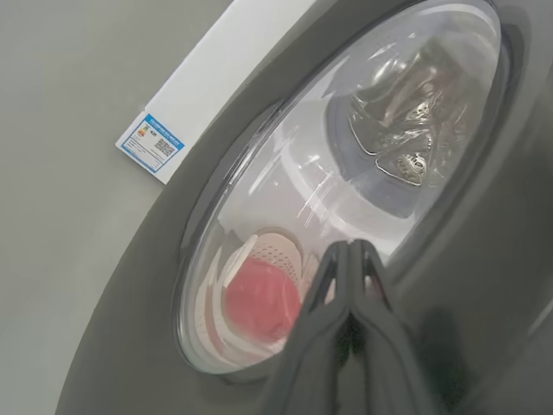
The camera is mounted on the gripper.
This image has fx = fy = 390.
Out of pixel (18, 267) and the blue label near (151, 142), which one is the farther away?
Between pixel (18, 267) and the blue label near (151, 142), the one lying at greater depth is the blue label near (151, 142).
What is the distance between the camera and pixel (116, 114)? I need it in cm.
The distance between the lens and pixel (116, 114) is 76 cm.
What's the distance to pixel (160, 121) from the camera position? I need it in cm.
From where the picture was taken, pixel (160, 121) is about 65 cm away.
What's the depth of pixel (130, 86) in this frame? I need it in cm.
Pixel (130, 86) appears at a camera distance of 80 cm.
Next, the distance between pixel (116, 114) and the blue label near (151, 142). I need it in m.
A string stretched from pixel (116, 114) to the blue label near (151, 142) would measure 0.12 m.
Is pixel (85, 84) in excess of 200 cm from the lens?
no
